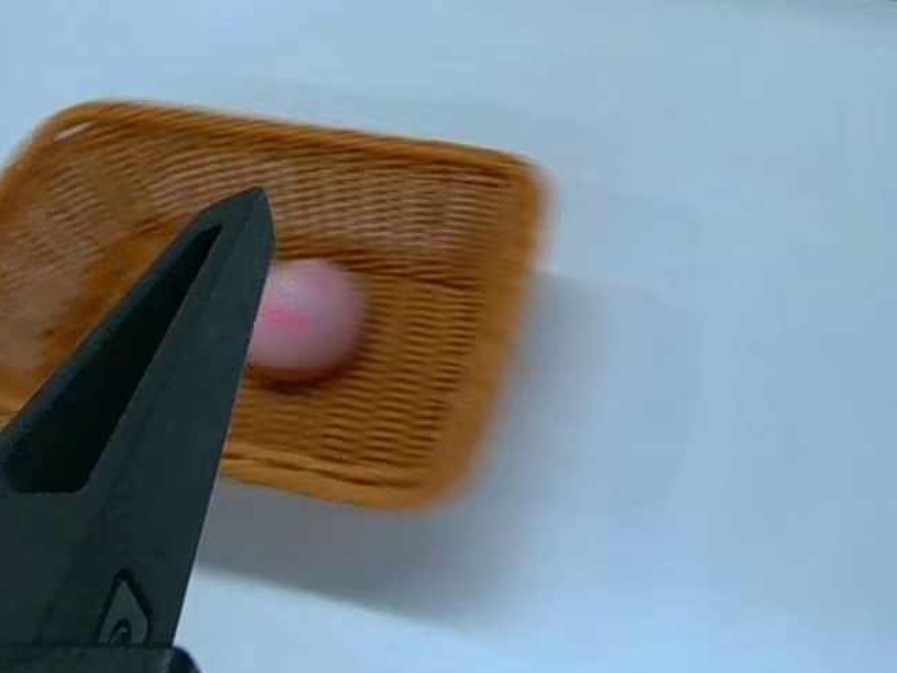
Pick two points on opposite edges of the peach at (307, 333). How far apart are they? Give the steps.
True size ≈ 6.4 cm
Opposite edges: (297, 382), (323, 261)
Size in pixels = √((323 − 297)² + (382 − 261)²) = 124 px
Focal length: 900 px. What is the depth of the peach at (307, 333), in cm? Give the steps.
Depth = focal length × true size / size in pixels = 900 × 6.4 / 124 = 46.5 cm
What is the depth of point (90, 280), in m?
0.52
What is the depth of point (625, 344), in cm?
48.0
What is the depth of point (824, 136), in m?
0.56
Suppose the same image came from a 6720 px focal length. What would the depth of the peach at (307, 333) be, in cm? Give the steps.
Depth = focal length × true size / size in pixels = 6720 × 6.4 / 124 = 346.8 cm
